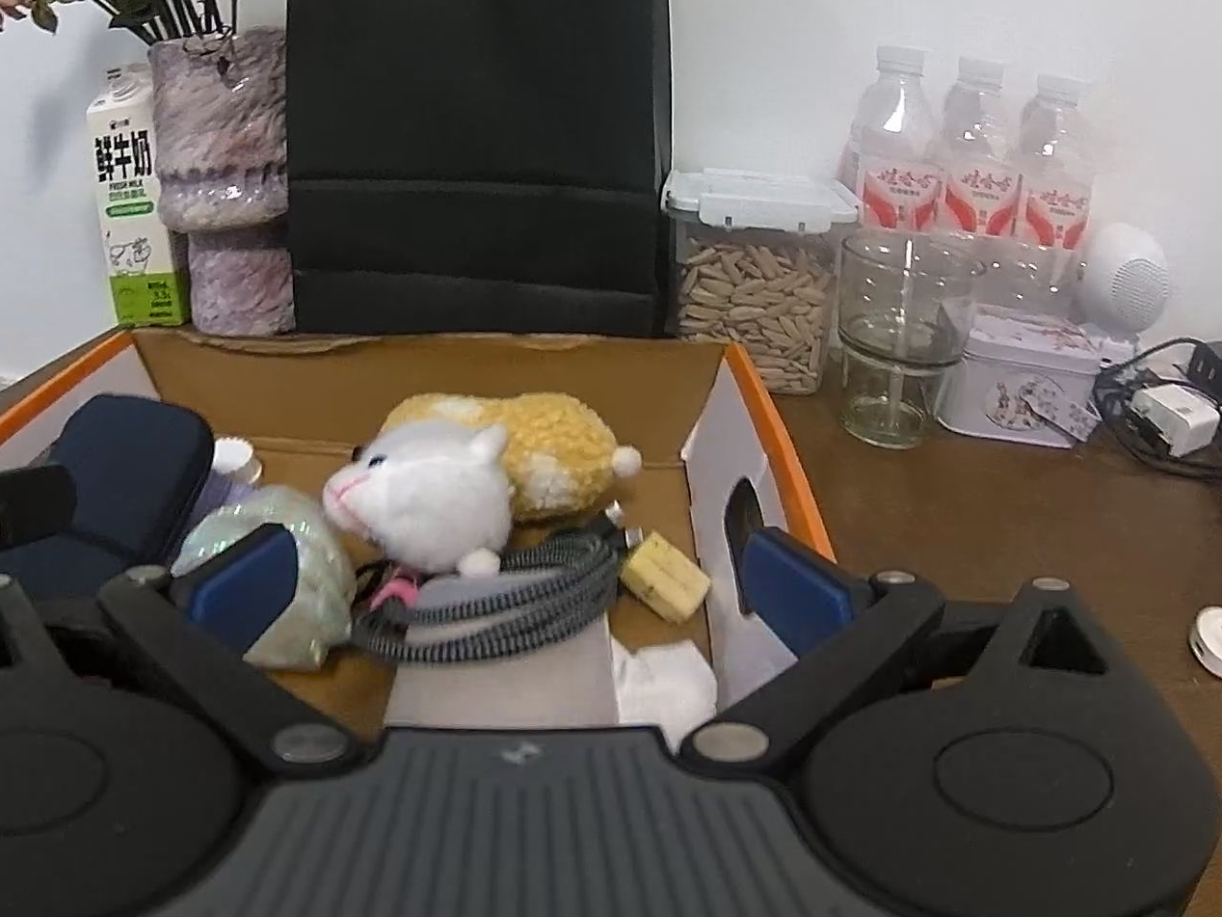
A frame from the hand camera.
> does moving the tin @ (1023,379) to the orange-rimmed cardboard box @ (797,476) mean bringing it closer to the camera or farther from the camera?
closer
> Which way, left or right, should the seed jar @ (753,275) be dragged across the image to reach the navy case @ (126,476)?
left
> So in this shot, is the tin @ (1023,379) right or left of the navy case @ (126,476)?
right
